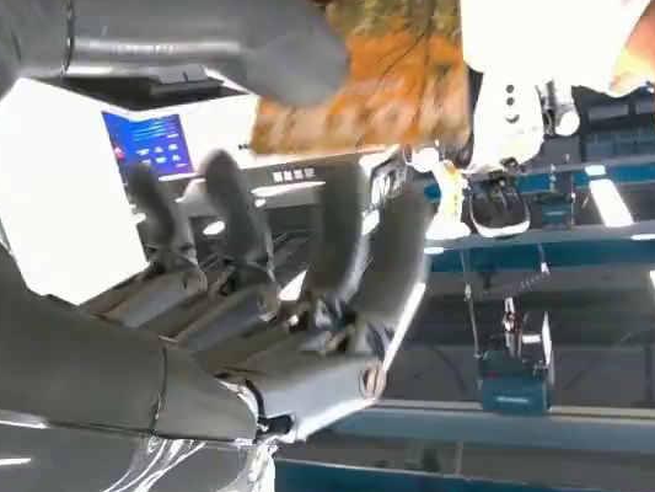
1. How much farther from the viewer is the spot at (602, 308) than the spot at (299, 485)?
A: 0.55 m
B: 0.29 m
C: 1.05 m
D: 0.15 m
C
2. What's the z-distance of the spot at (490, 210) from the camera?
A: 2.14 m
B: 0.77 m
C: 1.28 m
D: 0.46 m
A
3. Tell me whether the spot at (348, 426) is closer to the camera than the spot at (313, 484).
A: Yes
B: No
B
